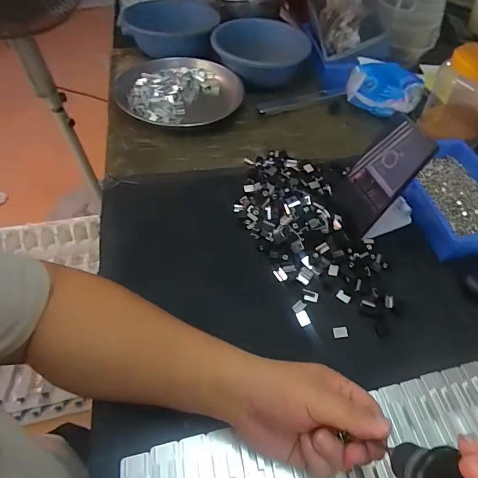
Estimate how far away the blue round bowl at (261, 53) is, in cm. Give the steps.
Edges: (211, 46), (312, 46)
Actual size ≈ 20.7 cm
Size in pixels = 312 - 211 = 101 px
Focal length ≈ 390 px
Distance from the camera = focal length · actual size / size in pixels = 390 · 20.7 / 101 = 79.9 cm
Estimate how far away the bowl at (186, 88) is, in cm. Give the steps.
Edges: (112, 92), (244, 92)
Actual size ≈ 24.4 cm
Size in pixels = 244 - 112 = 132 px
Distance from the camera = focal length · actual size / size in pixels = 390 · 24.4 / 132 = 72.1 cm
